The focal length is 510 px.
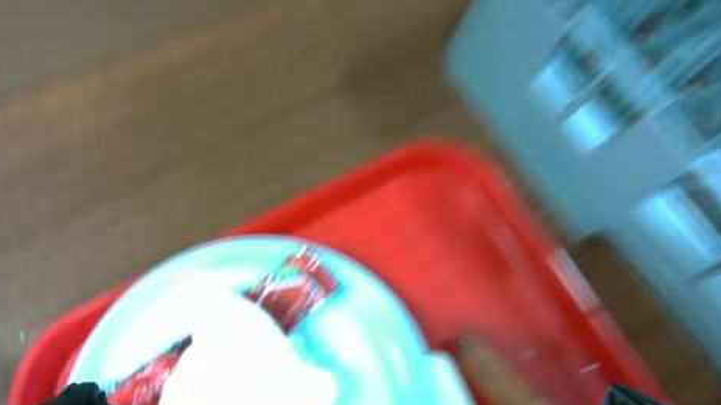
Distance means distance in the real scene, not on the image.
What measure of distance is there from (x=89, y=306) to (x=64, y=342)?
0.072 ft

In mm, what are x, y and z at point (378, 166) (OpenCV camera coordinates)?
(11, -22, 315)

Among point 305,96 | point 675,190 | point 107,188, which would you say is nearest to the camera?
point 675,190

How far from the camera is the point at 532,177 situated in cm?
33.8

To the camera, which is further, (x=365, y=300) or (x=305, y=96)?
(x=305, y=96)

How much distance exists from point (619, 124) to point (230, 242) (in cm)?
21.3

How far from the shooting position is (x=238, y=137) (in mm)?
325

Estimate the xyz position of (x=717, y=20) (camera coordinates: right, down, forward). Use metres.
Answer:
(0.273, -0.139, 0.393)

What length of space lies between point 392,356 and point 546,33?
19.1cm

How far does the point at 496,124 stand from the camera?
341 mm

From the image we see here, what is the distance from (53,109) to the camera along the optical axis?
31.7 cm

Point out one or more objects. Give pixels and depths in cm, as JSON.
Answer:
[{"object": "red wrapper", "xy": [296, 280], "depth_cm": 27.4}, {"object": "plate", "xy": [379, 357], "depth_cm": 26.8}]

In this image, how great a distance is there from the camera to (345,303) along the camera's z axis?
0.900 feet

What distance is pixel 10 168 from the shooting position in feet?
0.980

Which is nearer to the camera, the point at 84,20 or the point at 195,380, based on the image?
the point at 195,380

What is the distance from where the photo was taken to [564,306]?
299 millimetres

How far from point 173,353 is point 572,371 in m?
0.225

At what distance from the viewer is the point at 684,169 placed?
24.2 centimetres
